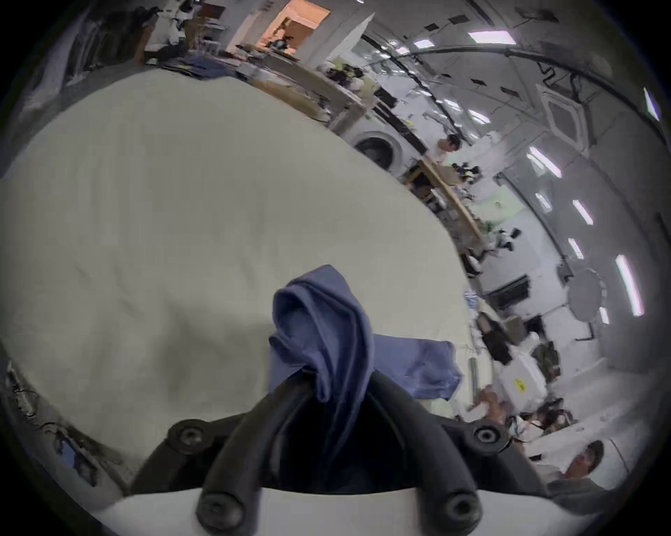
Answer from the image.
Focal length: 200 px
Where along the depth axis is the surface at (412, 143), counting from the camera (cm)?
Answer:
Approximately 124.5 centimetres.
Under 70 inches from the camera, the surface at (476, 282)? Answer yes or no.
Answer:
no
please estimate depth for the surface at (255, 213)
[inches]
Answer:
Maybe 12.0 inches.
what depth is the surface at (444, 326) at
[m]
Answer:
0.569 metres.
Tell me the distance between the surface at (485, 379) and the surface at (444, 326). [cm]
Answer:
About 49.3 centimetres, straight-line.
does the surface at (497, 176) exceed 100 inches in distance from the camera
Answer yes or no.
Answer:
yes
